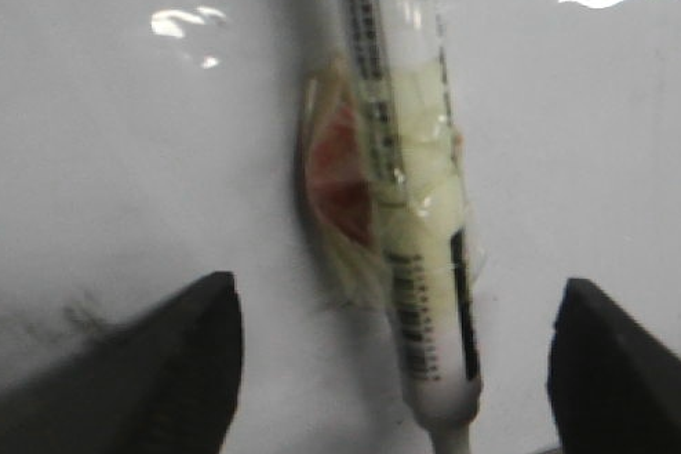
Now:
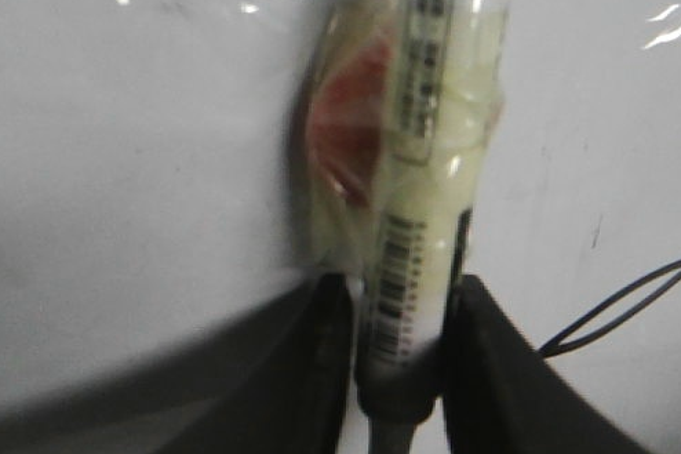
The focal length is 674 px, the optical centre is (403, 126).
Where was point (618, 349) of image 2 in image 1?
out of view
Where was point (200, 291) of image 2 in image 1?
hidden
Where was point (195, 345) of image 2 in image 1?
hidden
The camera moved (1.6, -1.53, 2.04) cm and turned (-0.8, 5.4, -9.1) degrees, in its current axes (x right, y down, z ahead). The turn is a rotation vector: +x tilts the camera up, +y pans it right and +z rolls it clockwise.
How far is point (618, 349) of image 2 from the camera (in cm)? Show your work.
Same point in image 1: out of view, so can't triangulate
Estimated depth ≈ 16.4 cm
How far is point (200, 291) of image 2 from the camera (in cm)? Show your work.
Same point in image 1: hidden, so can't triangulate
Estimated depth ≈ 11.2 cm
